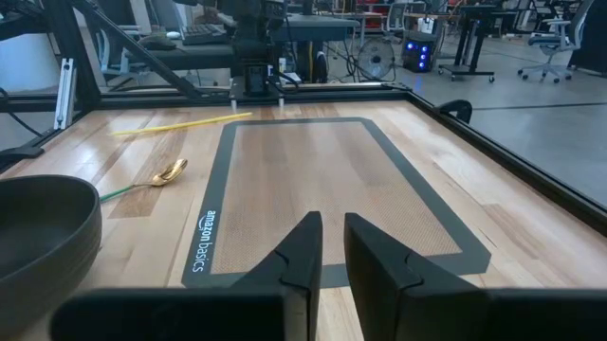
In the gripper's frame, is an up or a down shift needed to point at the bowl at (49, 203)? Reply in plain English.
Move the gripper down.

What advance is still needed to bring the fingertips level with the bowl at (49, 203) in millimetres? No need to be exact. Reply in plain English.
About 149 mm.

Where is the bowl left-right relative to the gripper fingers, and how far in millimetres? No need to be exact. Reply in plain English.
Approximately 239 mm left.

